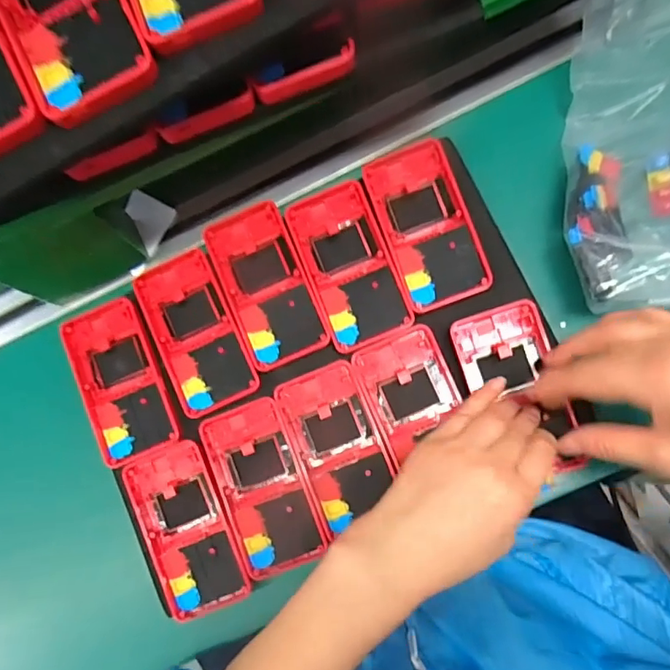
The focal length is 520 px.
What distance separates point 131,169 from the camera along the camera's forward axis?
35.4 centimetres

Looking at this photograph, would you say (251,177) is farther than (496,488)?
Yes

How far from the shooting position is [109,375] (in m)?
0.421

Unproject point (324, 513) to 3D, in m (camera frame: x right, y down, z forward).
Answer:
(-0.008, 0.130, 0.361)

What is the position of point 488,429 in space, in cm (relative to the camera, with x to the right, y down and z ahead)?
(9.3, 5.9, 31.2)

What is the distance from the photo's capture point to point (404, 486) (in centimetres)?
29.8

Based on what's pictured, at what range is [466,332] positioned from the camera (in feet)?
1.251

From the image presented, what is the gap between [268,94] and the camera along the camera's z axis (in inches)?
12.95

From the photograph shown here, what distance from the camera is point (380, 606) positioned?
0.891ft

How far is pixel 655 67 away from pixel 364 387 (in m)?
0.323

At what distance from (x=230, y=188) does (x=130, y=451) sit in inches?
9.52

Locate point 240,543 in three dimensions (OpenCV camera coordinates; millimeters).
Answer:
(-69, 154, 364)

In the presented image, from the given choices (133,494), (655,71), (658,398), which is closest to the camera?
(658,398)

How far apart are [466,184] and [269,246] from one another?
15.8 centimetres

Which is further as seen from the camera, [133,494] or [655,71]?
[655,71]

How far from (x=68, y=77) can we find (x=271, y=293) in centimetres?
18.4

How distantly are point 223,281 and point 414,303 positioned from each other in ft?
0.486

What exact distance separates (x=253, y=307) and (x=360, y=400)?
0.360ft

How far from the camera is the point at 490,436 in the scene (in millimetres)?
308

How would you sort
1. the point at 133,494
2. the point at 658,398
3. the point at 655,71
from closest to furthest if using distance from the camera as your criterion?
the point at 658,398 < the point at 133,494 < the point at 655,71

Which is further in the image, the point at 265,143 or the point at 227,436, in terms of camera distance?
the point at 265,143

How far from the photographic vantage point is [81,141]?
0.986 feet

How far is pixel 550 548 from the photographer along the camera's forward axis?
1.475 ft
